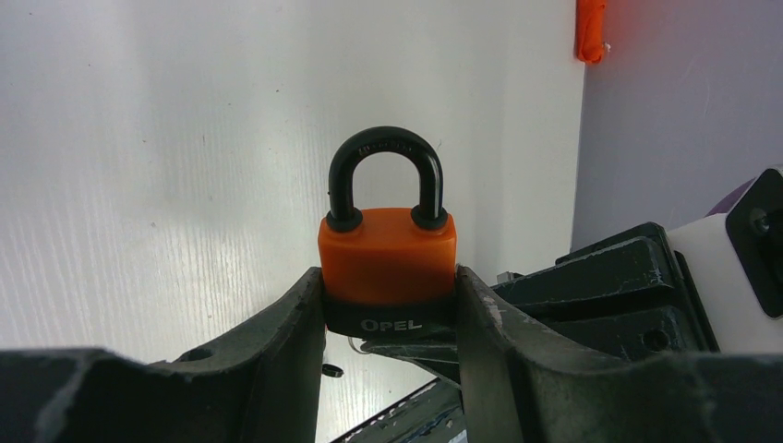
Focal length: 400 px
(1) how wide would u say the orange padlock near 387,246 is
Answer in meters.
Solution: Around 0.040 m
